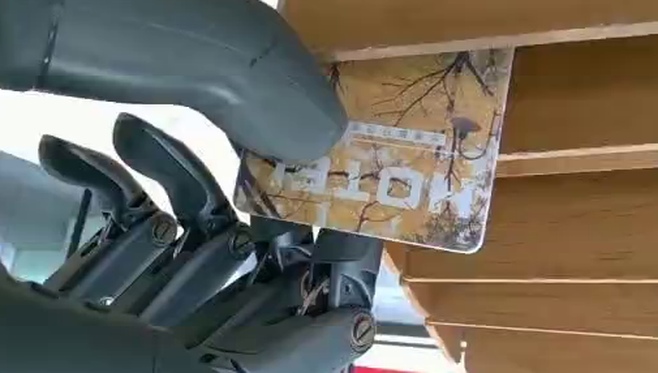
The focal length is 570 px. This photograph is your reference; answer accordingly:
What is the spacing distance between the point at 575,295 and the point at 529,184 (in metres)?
0.04

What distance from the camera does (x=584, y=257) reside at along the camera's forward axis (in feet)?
0.54

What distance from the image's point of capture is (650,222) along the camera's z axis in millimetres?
157

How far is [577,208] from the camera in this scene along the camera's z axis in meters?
0.17

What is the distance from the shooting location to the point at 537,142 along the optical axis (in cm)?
13.4

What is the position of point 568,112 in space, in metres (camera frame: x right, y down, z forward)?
(0.057, -0.017, 0.133)

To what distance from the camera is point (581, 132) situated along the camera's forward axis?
130 millimetres

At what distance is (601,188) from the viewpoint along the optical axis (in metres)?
0.17

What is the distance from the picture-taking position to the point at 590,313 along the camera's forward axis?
0.585ft

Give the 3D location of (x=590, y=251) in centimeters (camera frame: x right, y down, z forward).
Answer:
(7.6, 1.9, 16.3)

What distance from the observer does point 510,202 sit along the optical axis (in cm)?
18.3

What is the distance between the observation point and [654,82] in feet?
0.41

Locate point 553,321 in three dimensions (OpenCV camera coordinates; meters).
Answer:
(0.074, 0.044, 0.183)
